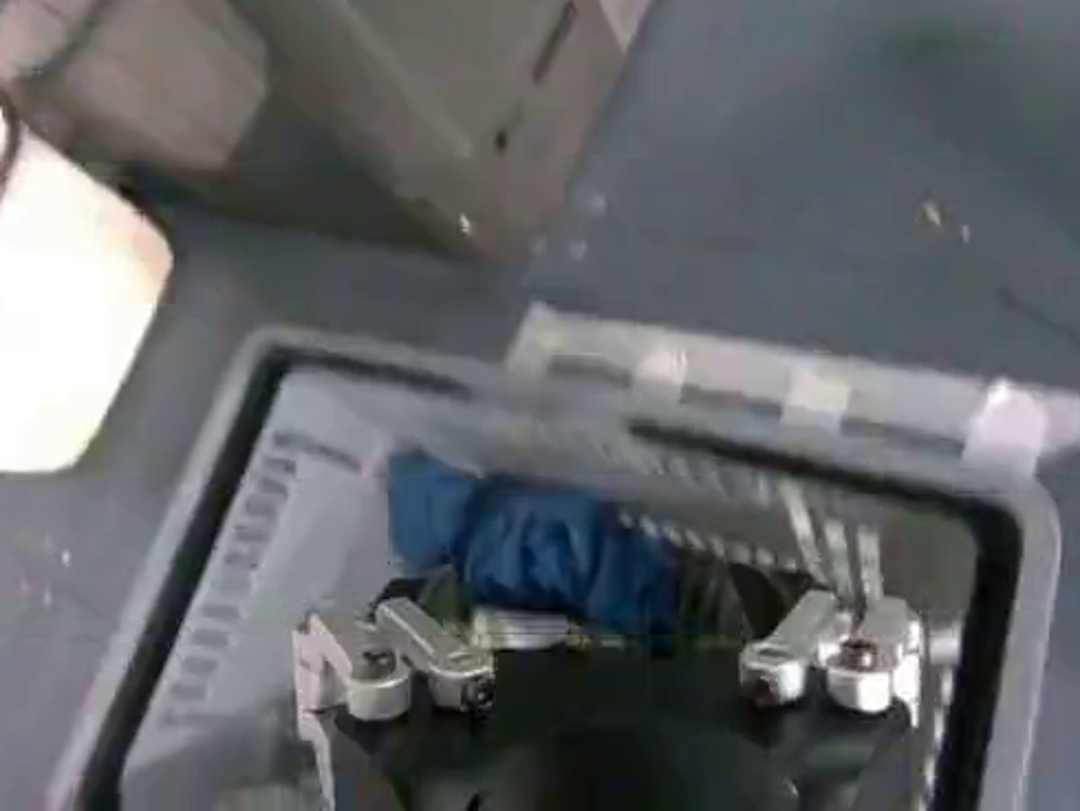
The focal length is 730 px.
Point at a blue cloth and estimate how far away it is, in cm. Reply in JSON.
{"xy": [545, 554], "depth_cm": 46.4}
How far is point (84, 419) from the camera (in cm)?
84.1
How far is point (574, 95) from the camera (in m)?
0.66
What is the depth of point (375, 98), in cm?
50.8
